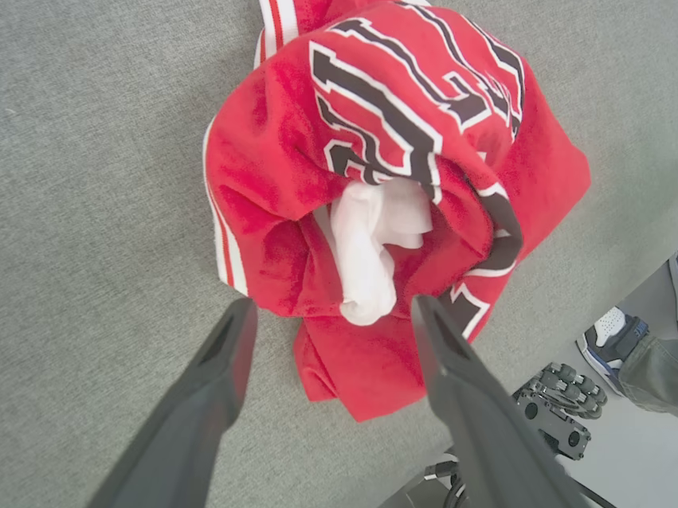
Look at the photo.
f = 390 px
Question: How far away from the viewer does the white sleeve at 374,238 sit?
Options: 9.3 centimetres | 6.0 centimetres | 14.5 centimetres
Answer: 14.5 centimetres

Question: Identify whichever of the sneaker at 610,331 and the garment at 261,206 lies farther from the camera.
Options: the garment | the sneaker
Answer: the sneaker

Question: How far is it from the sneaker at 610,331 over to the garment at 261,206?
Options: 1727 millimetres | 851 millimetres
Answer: 851 millimetres

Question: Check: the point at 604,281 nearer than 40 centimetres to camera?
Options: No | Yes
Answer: Yes

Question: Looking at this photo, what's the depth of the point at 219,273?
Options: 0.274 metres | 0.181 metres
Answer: 0.181 metres

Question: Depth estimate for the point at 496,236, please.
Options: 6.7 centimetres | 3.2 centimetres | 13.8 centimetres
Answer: 13.8 centimetres

